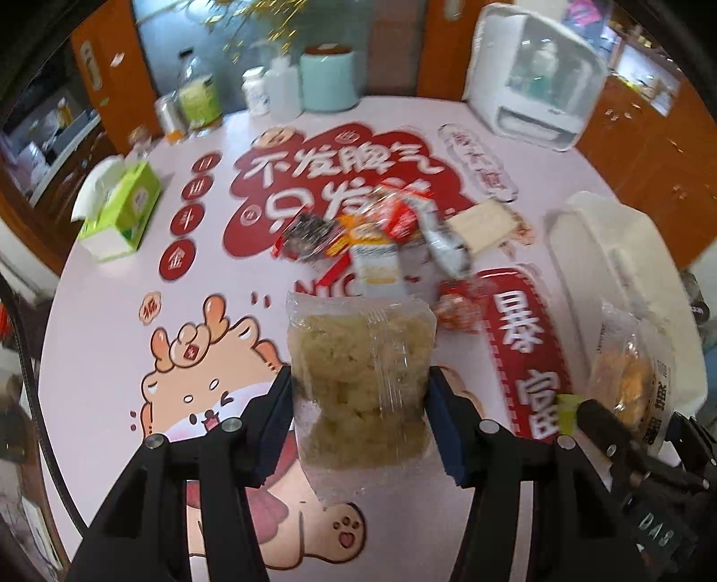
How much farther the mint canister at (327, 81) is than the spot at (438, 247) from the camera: 4.8 inches.
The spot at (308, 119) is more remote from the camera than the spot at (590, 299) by 7.8 inches.
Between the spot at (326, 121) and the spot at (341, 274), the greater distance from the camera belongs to the spot at (326, 121).
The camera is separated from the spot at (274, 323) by 9.8 inches.
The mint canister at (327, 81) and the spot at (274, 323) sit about 16.9 inches from each other.
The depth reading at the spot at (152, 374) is 8.6 inches.
